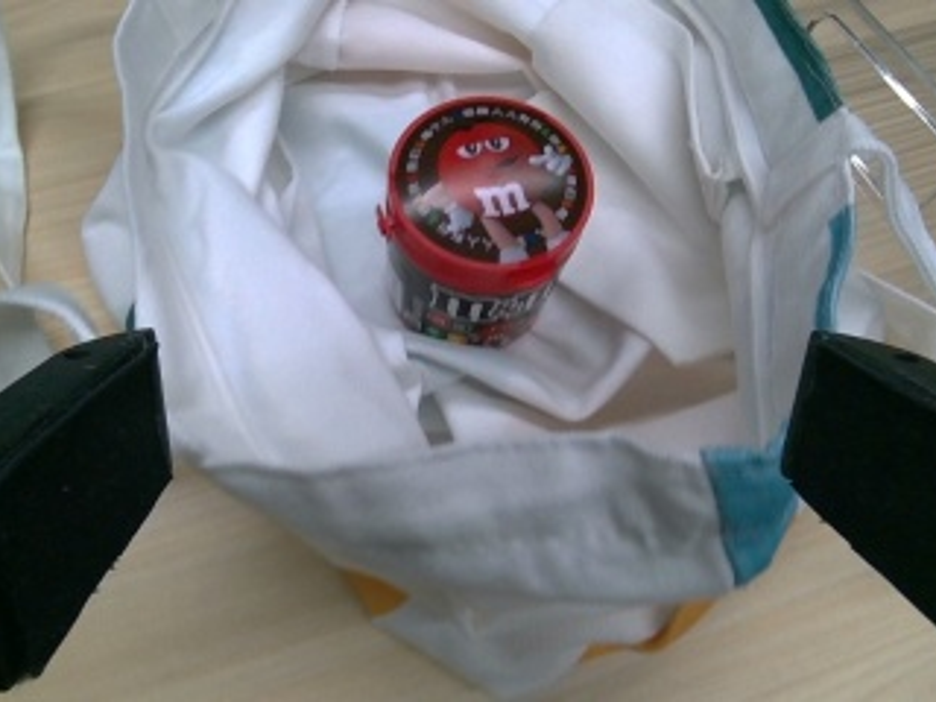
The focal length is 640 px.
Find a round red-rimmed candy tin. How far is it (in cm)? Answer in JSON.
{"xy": [484, 217], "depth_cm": 18.7}
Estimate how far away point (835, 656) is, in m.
0.21
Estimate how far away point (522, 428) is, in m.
0.22
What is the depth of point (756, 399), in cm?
16.7
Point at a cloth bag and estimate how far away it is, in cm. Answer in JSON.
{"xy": [539, 489], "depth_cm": 13.9}
